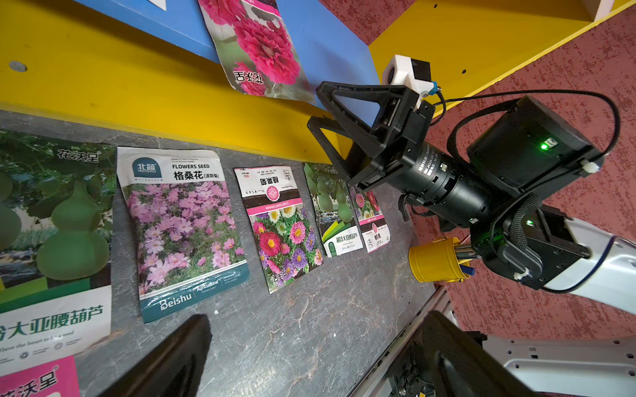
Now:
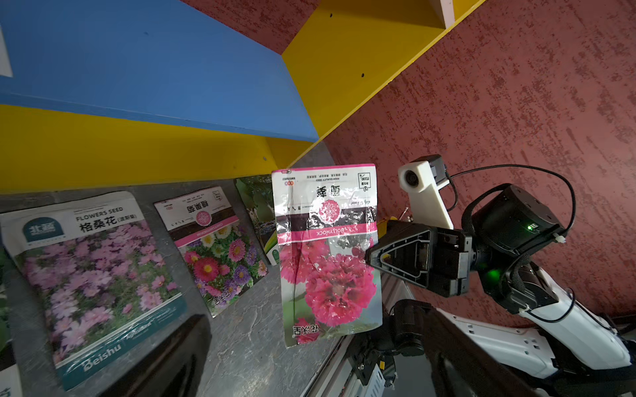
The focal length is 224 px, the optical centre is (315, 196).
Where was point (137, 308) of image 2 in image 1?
[210, 263]
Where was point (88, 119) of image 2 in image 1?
[194, 78]
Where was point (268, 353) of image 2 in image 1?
[314, 346]
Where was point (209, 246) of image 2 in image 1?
[274, 222]
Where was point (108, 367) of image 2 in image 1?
[178, 312]
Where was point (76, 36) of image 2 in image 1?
out of view
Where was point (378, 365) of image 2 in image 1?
[418, 395]
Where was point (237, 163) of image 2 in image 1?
[307, 148]
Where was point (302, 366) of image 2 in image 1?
[344, 371]
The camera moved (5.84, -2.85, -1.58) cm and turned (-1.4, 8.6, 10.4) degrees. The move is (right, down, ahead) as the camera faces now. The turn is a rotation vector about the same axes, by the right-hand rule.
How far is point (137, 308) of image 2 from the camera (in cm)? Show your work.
Match in image 1: (210, 263)
Lens distortion: small, but non-square pixels can throw off triangulation
Depth by eye ≈ 25.3 cm
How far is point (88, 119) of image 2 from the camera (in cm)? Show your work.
Match in image 1: (194, 78)
Lens distortion: small, but non-square pixels can throw off triangulation
Depth by eye ≈ 29.3 cm
